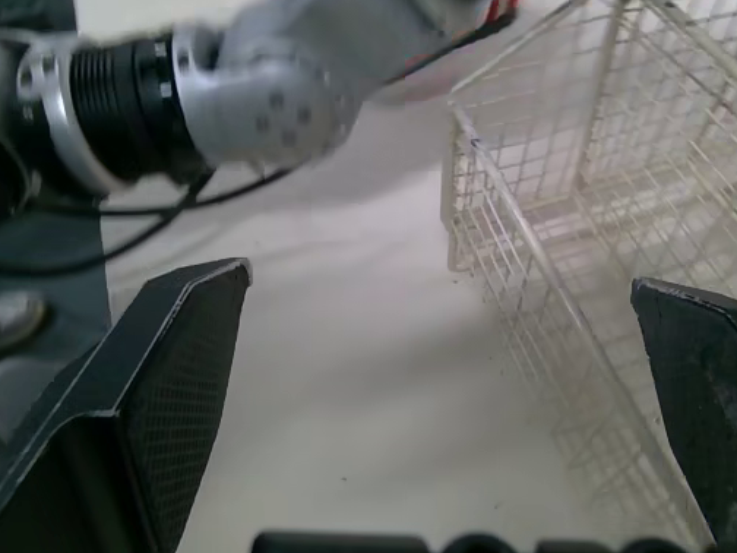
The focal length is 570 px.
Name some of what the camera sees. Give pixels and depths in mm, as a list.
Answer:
- basket (597,207): 292 mm

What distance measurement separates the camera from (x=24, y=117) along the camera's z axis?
0.659 ft

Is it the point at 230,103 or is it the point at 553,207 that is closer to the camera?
the point at 230,103

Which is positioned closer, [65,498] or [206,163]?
[65,498]

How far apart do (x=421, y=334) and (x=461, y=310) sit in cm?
2.1

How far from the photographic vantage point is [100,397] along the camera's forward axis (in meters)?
0.06

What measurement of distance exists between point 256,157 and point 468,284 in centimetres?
11.2

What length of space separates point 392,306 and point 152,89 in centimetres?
13.2

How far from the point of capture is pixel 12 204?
0.700ft

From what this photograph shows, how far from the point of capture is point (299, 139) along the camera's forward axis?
8.24 inches

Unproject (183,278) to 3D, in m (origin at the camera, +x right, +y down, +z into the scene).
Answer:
(-0.027, 0.000, 0.084)

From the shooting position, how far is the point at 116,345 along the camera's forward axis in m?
0.07

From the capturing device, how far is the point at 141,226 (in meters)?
0.31

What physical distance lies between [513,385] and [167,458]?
182 mm

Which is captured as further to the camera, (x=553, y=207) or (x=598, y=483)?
(x=553, y=207)

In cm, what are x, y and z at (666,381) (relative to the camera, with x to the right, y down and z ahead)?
(4.8, 1.7, 8.8)

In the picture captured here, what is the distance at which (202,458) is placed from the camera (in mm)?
80

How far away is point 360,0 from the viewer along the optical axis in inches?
7.15
